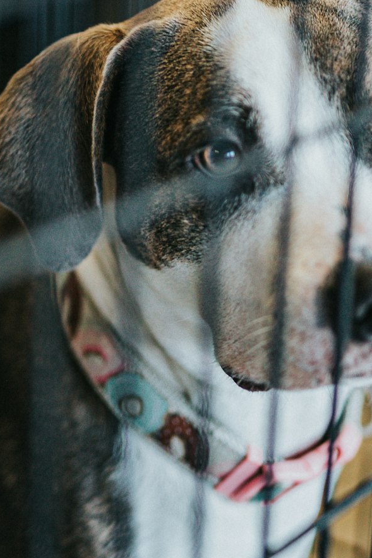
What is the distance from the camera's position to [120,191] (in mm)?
690

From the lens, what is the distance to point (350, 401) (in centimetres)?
80

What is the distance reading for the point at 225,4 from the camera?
65 centimetres

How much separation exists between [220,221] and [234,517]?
10.1 inches

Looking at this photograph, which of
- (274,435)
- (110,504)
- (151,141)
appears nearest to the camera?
(274,435)

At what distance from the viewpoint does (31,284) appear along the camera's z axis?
2.60ft

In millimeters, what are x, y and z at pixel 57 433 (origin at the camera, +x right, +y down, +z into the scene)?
(-91, 110, 795)

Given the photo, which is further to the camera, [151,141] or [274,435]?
[151,141]

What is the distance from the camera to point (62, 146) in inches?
25.1

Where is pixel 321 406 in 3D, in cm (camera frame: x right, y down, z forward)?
(9, 9, 77)

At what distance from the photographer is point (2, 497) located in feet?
2.85

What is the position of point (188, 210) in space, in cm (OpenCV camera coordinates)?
(0, -4, 70)

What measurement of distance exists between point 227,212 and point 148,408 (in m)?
0.15

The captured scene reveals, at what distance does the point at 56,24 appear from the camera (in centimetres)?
118

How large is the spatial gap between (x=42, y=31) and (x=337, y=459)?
509mm

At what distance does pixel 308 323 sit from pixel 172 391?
153mm

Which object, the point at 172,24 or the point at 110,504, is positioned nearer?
the point at 172,24

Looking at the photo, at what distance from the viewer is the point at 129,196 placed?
705 millimetres

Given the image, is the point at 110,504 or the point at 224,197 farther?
the point at 110,504

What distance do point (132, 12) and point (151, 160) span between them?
223mm

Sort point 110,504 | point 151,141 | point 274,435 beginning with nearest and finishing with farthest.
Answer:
1. point 274,435
2. point 151,141
3. point 110,504

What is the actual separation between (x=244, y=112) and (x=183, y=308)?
0.14 meters

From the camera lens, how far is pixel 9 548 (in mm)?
872
